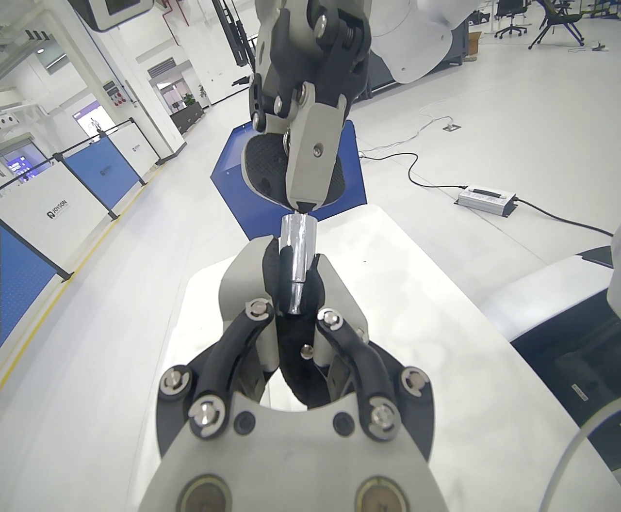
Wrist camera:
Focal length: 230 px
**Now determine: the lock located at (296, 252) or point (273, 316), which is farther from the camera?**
the lock located at (296, 252)

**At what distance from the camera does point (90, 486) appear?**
90 centimetres

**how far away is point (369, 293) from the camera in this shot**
45 centimetres

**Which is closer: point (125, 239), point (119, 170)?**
point (125, 239)

